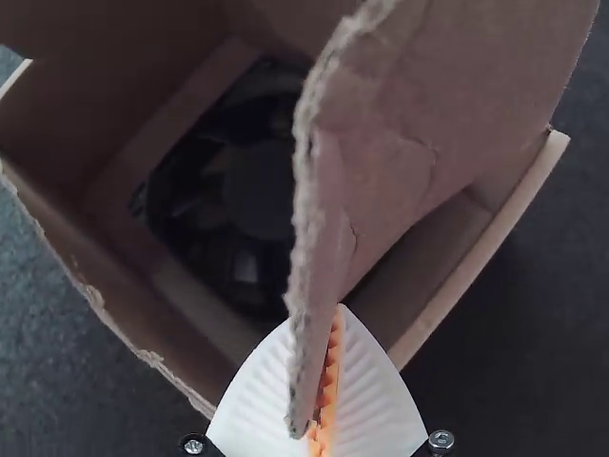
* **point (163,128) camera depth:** 24.9 cm
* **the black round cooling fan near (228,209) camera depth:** 21.9 cm
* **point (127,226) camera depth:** 23.7 cm
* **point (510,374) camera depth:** 20.0 cm
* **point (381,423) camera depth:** 11.1 cm
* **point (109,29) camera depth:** 18.8 cm
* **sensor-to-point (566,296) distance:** 20.5 cm
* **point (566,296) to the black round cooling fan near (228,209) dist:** 15.3 cm
